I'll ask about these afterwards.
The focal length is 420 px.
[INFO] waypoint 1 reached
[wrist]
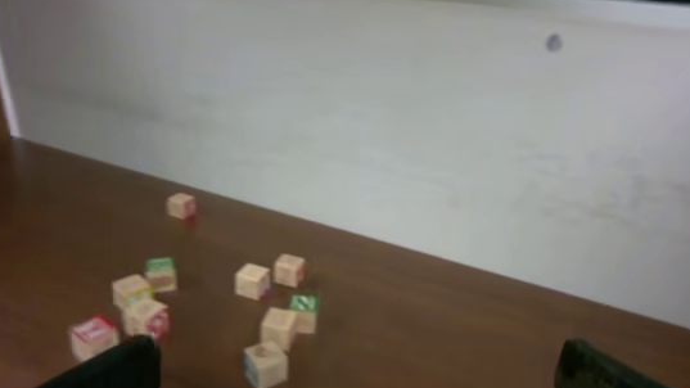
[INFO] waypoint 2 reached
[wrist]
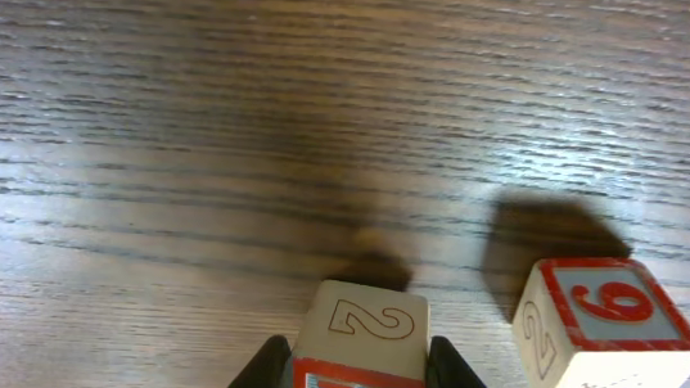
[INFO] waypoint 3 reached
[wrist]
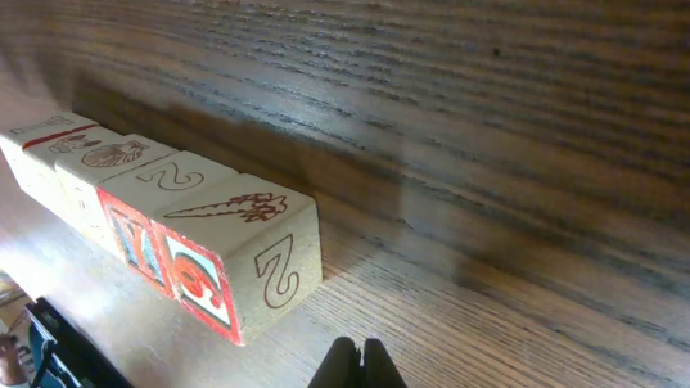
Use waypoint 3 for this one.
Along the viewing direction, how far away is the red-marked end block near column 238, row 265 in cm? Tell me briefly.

Looks like 9 centimeters.

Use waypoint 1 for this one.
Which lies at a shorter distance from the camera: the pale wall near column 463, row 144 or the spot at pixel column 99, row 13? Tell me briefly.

the pale wall near column 463, row 144

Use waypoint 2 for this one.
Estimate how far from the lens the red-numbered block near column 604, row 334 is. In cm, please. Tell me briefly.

That's 9 centimeters.

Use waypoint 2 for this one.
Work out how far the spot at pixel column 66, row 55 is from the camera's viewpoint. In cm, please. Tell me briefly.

It's 8 centimeters away.

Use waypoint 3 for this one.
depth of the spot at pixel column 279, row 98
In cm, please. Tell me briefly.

Roughly 10 centimeters.

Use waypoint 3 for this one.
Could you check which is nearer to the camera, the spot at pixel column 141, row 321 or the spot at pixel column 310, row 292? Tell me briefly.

The spot at pixel column 310, row 292, it seems.

